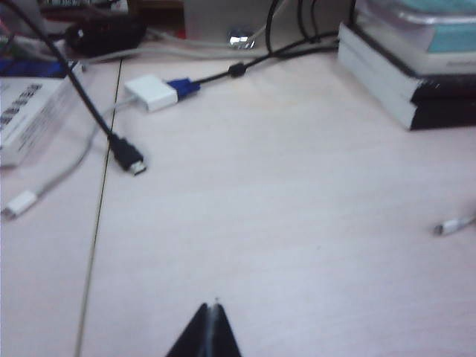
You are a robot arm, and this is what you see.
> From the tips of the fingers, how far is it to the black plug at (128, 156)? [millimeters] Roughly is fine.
245 millimetres in a straight line.
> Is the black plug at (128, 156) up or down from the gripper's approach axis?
The gripper should go down.
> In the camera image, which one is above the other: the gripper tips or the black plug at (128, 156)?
The black plug at (128, 156) appears above the gripper tips in the camera image.
